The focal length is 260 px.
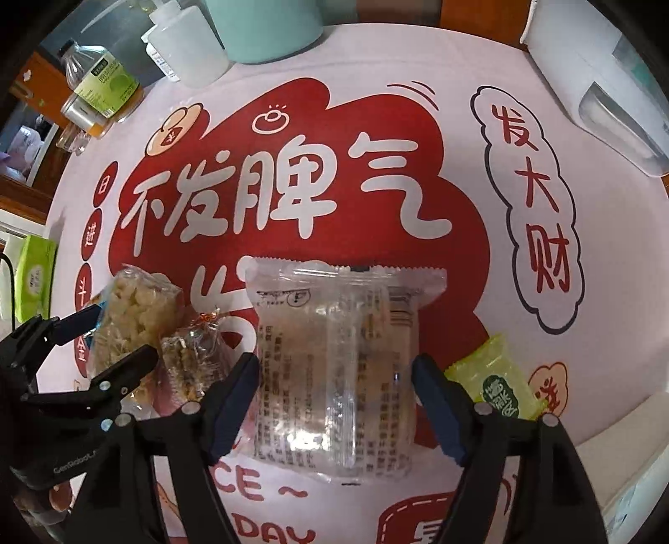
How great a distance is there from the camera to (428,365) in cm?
9.4

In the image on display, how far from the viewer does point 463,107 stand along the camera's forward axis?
14.8 centimetres

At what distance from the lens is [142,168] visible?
18.4 centimetres

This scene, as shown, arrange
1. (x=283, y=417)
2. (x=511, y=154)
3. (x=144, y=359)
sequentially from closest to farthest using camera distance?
(x=283, y=417) → (x=144, y=359) → (x=511, y=154)

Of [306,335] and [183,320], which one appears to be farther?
[183,320]

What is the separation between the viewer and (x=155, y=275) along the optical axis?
16.2 cm

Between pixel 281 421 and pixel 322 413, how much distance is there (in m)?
0.02

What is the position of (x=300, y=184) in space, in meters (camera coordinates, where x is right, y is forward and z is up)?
(-0.022, 0.155, 0.067)

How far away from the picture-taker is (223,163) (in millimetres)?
166

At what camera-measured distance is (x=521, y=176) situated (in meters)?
0.14

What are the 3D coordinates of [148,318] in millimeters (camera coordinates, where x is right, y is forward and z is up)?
(-116, 127, -19)

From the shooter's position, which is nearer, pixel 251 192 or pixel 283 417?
pixel 283 417

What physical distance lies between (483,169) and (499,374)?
131 mm

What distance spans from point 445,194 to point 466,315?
0.07m

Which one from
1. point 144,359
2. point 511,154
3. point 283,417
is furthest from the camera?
point 511,154

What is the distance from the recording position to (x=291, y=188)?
0.15 metres

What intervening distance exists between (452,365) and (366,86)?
21.5cm

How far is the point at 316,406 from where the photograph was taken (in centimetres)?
9.4

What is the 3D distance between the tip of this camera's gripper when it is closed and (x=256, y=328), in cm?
5.3

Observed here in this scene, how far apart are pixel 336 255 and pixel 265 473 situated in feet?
0.49

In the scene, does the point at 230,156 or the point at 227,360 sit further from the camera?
the point at 230,156

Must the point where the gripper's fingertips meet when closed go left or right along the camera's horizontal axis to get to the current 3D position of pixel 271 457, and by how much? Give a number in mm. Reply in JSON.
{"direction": "left", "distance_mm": 29}

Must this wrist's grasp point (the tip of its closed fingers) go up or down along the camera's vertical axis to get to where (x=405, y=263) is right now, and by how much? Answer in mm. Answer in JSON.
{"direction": "up", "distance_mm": 51}

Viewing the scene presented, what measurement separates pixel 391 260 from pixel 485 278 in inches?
2.32

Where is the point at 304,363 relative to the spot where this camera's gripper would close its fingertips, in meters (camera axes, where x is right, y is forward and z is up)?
(-0.014, -0.030, 0.006)

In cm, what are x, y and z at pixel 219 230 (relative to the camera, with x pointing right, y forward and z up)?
(-7.9, 15.8, 3.9)

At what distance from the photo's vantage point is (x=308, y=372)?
0.10 meters
